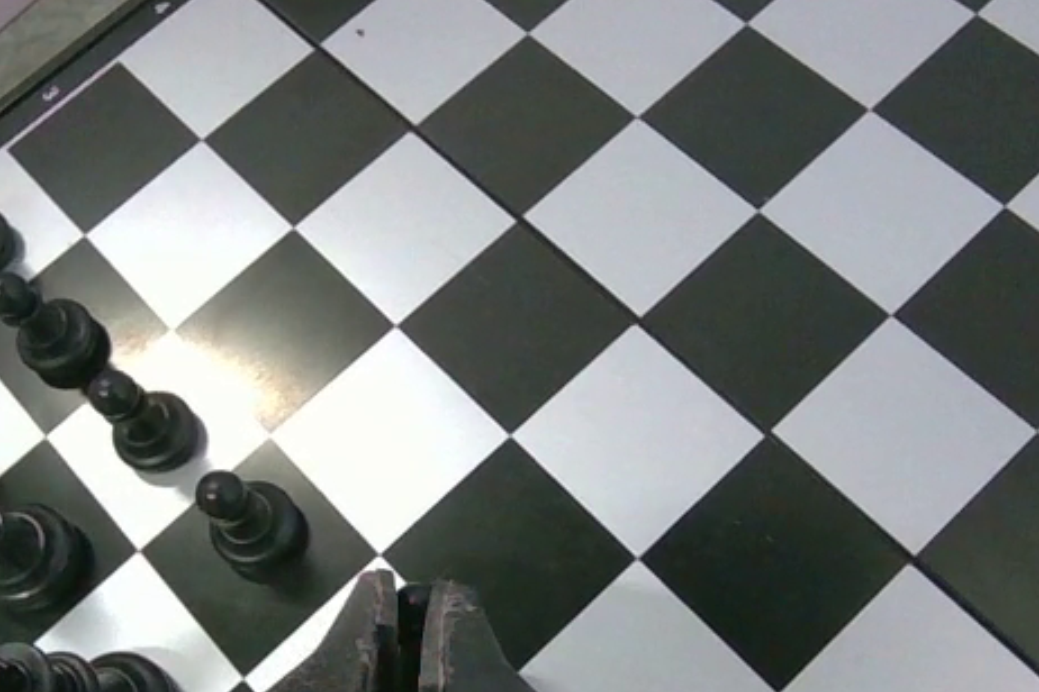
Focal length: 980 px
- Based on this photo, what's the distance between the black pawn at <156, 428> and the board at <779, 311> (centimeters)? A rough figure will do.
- 12 centimeters
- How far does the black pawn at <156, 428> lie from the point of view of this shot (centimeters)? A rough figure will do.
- 18 centimeters
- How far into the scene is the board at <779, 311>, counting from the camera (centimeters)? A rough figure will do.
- 18 centimeters
